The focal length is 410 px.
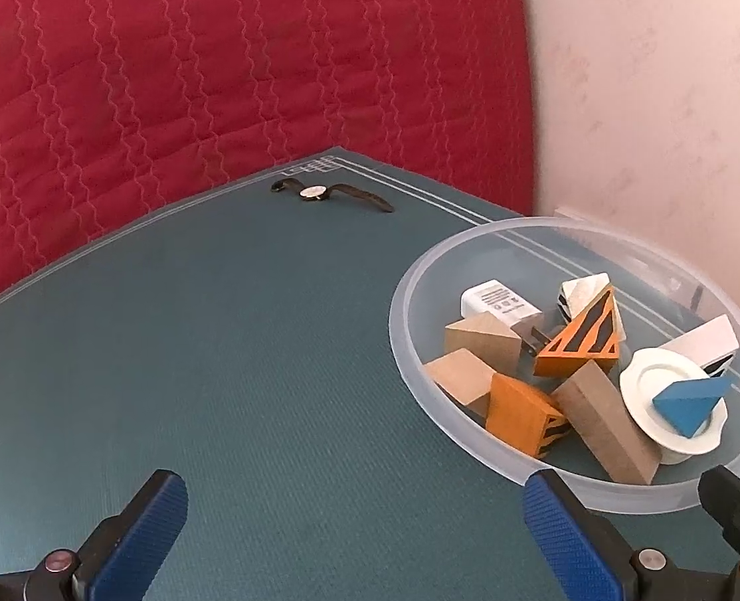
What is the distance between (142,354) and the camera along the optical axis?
0.261 metres

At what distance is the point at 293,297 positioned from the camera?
0.294m

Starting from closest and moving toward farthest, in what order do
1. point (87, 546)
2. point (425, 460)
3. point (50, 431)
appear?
point (87, 546) < point (425, 460) < point (50, 431)

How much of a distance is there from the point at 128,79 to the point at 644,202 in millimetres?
899

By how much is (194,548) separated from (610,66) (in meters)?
0.920

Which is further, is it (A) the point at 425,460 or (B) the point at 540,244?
(B) the point at 540,244

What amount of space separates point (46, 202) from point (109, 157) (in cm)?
10.9

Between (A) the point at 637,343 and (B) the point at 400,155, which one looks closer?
(A) the point at 637,343

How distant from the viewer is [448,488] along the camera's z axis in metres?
0.161

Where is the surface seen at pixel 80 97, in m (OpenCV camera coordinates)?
(-0.375, -0.286, 0.397)

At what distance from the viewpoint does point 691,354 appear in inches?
6.87

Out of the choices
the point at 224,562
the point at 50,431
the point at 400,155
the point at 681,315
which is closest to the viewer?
the point at 224,562

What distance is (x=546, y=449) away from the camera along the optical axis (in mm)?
161

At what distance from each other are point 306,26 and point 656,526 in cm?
67.1

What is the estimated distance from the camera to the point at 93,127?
1.398ft

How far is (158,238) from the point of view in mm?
433

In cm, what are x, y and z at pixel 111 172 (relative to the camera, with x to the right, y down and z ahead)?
(-34.8, -18.8, 46.6)

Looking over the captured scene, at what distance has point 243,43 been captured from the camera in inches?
18.90

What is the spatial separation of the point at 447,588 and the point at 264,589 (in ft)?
0.237

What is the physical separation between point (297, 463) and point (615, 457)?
5.65 inches

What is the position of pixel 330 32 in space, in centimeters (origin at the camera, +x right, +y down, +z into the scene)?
(-5.5, -41.3, 53.0)

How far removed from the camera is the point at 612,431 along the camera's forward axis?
141mm

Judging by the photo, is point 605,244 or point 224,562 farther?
point 605,244
